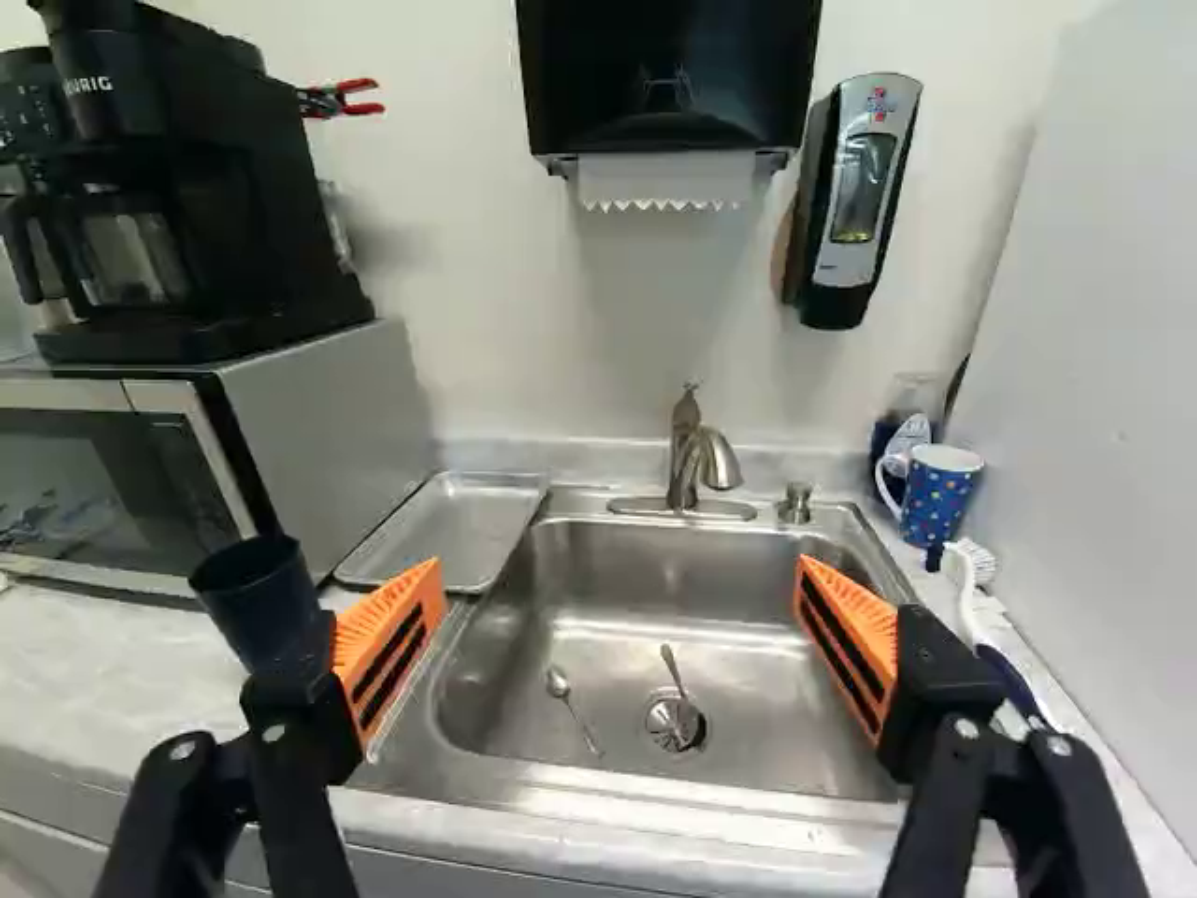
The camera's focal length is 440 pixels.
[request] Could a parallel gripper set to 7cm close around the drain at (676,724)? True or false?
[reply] false
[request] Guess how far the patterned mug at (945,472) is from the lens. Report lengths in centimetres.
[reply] Approximately 59.1cm.
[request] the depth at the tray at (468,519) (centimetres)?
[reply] Looks like 75.5cm.
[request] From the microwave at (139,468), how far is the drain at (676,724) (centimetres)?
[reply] Roughly 72.1cm.
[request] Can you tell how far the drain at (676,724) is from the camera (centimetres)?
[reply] 64.1cm, roughly.
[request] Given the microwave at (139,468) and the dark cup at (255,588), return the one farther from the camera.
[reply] The microwave sits farther back.
